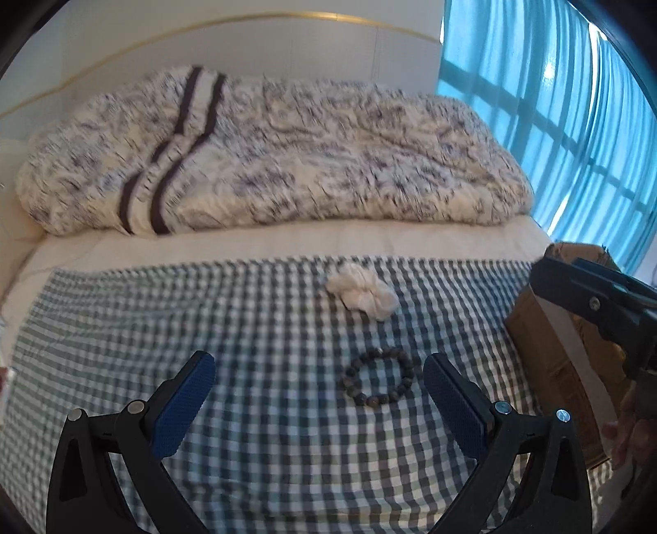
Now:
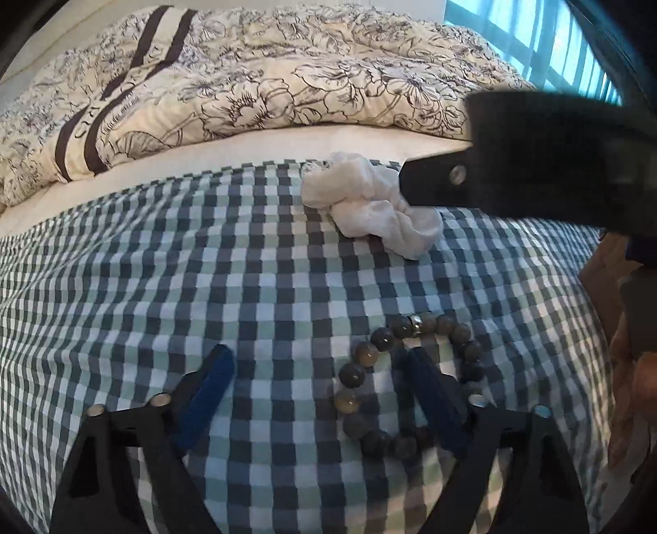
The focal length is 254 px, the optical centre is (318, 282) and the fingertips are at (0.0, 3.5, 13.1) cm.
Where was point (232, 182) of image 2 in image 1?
[284, 272]
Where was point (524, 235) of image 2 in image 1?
[457, 299]
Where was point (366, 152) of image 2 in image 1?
[364, 248]
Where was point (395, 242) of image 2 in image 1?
[372, 313]
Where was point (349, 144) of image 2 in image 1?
[352, 240]
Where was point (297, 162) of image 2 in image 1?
[321, 259]
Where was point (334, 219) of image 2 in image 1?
[342, 299]
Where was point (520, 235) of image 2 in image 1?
[454, 300]
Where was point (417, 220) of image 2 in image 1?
[384, 301]
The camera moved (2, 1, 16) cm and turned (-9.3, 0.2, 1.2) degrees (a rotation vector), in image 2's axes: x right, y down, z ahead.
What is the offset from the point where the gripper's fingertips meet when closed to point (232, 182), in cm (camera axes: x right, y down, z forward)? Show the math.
In image 1: (284, 272)
Lens distortion: too large to triangulate
Estimated depth ≈ 18.3 cm
Right of the camera ≈ -6.8 cm
Down from the camera ≈ -7.9 cm
Offset = (right, down, depth) - fingertips = (-6.8, -7.9, 18.3) - (0.0, 3.5, 13.1) = (-6.8, -11.4, 5.2) cm
Between the fingers? no
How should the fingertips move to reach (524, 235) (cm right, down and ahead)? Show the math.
In image 1: (457, 299)
Lens distortion: too large to triangulate
Estimated depth ≈ 16.6 cm
Right of the camera ≈ 18.1 cm
Down from the camera ≈ -4.1 cm
Offset = (right, down, depth) - fingertips = (18.1, -4.1, 16.6) - (0.0, 3.5, 13.1) = (18.1, -7.6, 3.5) cm
Between the fingers? no
